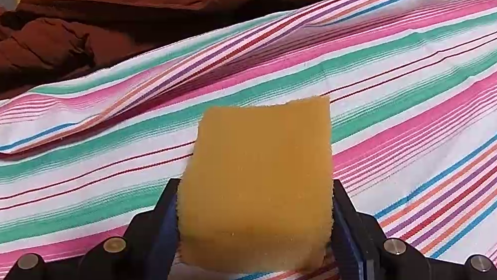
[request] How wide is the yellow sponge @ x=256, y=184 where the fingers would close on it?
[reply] Approximately 53 mm.
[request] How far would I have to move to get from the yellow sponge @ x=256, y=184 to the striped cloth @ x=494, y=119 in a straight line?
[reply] Approximately 149 mm.
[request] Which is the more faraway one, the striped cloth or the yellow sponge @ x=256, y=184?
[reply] The striped cloth.
